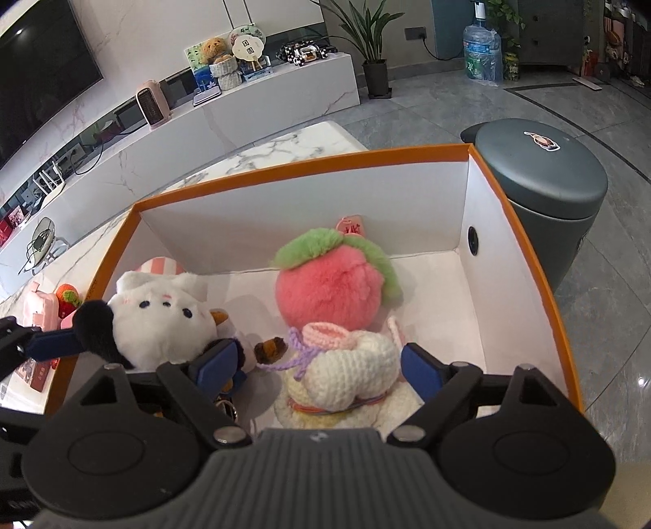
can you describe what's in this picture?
a gripper is held over an open white box with an orange rim that has several soft toys in it, in a room with a gray tiled floor.
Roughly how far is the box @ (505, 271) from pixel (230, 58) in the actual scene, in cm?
155.7 centimeters
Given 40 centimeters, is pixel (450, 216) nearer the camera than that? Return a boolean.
True
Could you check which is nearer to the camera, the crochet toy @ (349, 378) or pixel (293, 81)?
The crochet toy @ (349, 378)
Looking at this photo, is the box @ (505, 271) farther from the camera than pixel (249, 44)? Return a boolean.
False
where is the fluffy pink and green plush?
inside the orange-rimmed box
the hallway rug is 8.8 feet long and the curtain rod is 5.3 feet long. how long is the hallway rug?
the hallway rug is 8.8 feet long.
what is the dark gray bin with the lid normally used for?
it's normally used for throwing away trash.
